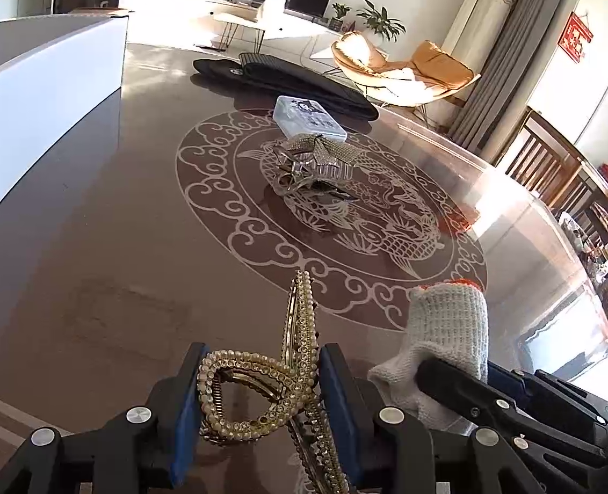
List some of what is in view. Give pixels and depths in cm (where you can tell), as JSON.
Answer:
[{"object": "clear plastic box", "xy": [310, 116]}, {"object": "long black bag", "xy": [285, 78], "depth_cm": 46.2}, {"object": "silver hair clip", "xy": [313, 164], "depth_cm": 27.3}]

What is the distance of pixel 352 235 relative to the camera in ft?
0.962

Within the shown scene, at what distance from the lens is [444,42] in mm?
2307

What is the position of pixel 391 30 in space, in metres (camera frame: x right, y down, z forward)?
(0.821, -1.886, 2.381)

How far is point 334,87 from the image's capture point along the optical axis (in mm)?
523

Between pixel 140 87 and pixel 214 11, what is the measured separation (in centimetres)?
256.6

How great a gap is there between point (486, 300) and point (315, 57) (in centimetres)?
273.8

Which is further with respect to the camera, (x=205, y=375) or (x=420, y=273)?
(x=420, y=273)

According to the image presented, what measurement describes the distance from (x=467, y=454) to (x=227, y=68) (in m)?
0.540

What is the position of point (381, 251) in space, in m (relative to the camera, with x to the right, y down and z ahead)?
(0.070, 0.003, 0.294)

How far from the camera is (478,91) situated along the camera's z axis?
88.80 inches

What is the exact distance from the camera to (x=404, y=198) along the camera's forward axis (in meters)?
0.382

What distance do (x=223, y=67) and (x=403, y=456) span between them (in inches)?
21.02

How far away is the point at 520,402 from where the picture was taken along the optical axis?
5.32 inches

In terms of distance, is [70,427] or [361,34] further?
[361,34]

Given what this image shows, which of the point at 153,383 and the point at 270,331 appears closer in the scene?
the point at 153,383

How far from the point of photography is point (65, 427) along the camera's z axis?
0.113 m

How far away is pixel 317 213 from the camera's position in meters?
0.296
